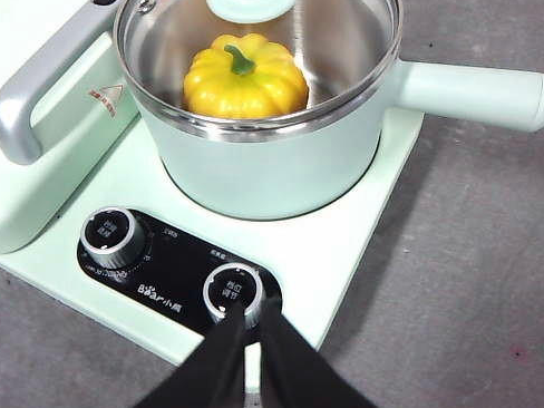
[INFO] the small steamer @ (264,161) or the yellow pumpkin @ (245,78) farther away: The yellow pumpkin.
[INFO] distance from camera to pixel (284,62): 316 mm.
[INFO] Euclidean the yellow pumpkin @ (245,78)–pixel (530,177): 225 mm.
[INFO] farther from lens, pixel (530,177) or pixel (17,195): Pixel (530,177).
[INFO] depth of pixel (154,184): 332 mm.
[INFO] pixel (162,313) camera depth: 283 mm.
